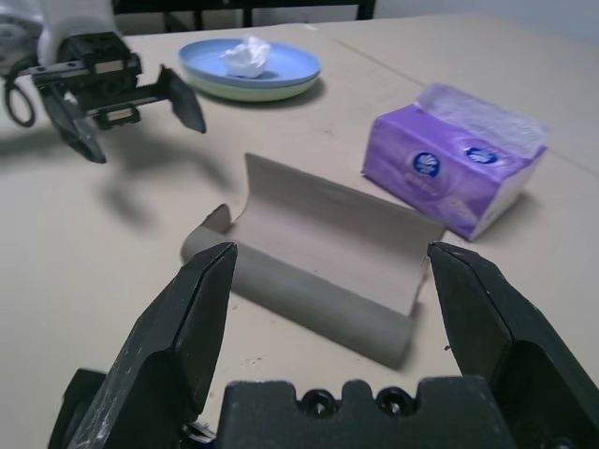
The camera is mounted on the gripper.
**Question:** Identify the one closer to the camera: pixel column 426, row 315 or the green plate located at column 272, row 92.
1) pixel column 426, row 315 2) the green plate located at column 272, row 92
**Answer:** 1

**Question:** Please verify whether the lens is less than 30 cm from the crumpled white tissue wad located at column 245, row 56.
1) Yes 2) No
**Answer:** 2

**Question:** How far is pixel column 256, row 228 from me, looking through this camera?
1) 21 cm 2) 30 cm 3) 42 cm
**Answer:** 2

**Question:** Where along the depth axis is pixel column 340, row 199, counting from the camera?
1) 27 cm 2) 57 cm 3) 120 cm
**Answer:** 1

